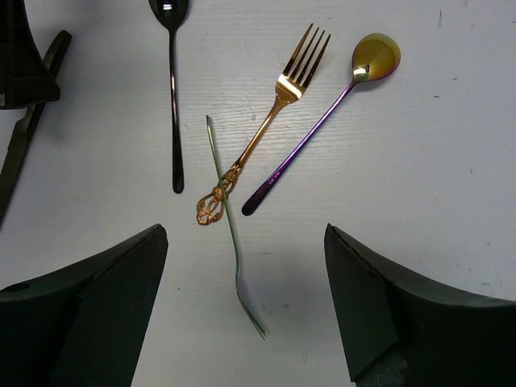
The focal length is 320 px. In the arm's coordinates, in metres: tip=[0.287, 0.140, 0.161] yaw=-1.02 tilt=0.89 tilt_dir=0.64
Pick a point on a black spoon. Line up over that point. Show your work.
Black spoon: at (171, 81)
Where the gripper would land: (269, 215)
Error right in the picture ≈ -0.094 m
Error up in the picture ≈ 0.127 m
Picture right, in the arm's axes = (cos(yaw), sin(yaw)) = (cos(-1.02), sin(-1.02)) = (0.523, -0.852)
Picture up, in the arm's axes = (-sin(yaw), cos(yaw)) = (0.852, 0.523)
Move = error right × picture right + error up × picture up = -0.094 × (0.523, -0.852) + 0.127 × (0.852, 0.523) = (0.059, 0.147) m
Target = tip + move = (0.287, 0.140) + (0.059, 0.147) = (0.346, 0.287) m
Distance to move = √(0.059² + 0.147²) = 0.158 m
Lined up already (within 0.02 m)? 0.158 ≥ 0.02, so no
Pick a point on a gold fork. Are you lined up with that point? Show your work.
Gold fork: at (282, 89)
Where the gripper would land: (269, 215)
Error right in the picture ≈ 0.011 m
Error up in the picture ≈ 0.118 m
Picture right, in the arm's axes = (cos(yaw), sin(yaw)) = (cos(-1.02), sin(-1.02)) = (0.523, -0.852)
Picture up, in the arm's axes = (-sin(yaw), cos(yaw)) = (0.852, 0.523)
Move = error right × picture right + error up × picture up = 0.011 × (0.523, -0.852) + 0.118 × (0.852, 0.523) = (0.106, 0.052) m
Target = tip + move = (0.287, 0.140) + (0.106, 0.052) = (0.393, 0.192) m
Distance to move = √(0.106² + 0.052²) = 0.118 m
Lined up (within 0.02 m)? 0.118 ≥ 0.02, so no
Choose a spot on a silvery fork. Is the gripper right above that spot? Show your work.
Silvery fork: at (246, 307)
Where the gripper would land: (269, 215)
Error right in the picture ≈ -0.020 m
Error up in the picture ≈ -0.088 m
Picture right, in the arm's axes = (cos(yaw), sin(yaw)) = (cos(-1.02), sin(-1.02)) = (0.523, -0.852)
Picture up, in the arm's axes = (-sin(yaw), cos(yaw)) = (0.852, 0.523)
Move = error right × picture right + error up × picture up = -0.020 × (0.523, -0.852) + (-0.088) × (0.852, 0.523) = (-0.085, -0.029) m
Target = tip + move = (0.287, 0.140) + (-0.085, -0.029) = (0.202, 0.111) m
Distance to move = √((-0.085)² + (-0.029)²) = 0.090 m
Lined up (within 0.02 m)? 0.090 ≥ 0.02, so no
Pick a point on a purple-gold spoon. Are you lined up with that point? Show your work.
Purple-gold spoon: at (375, 56)
Where the gripper would land: (269, 215)
Error right in the picture ≈ 0.093 m
Error up in the picture ≈ 0.141 m
Picture right, in the arm's axes = (cos(yaw), sin(yaw)) = (cos(-1.02), sin(-1.02)) = (0.523, -0.852)
Picture up, in the arm's axes = (-sin(yaw), cos(yaw)) = (0.852, 0.523)
Move = error right × picture right + error up × picture up = 0.093 × (0.523, -0.852) + 0.141 × (0.852, 0.523) = (0.169, -0.005) m
Target = tip + move = (0.287, 0.140) + (0.169, -0.005) = (0.456, 0.135) m
Distance to move = √(0.169² + (-0.005)²) = 0.169 m
Lined up (within 0.02 m)? 0.169 ≥ 0.02, so no
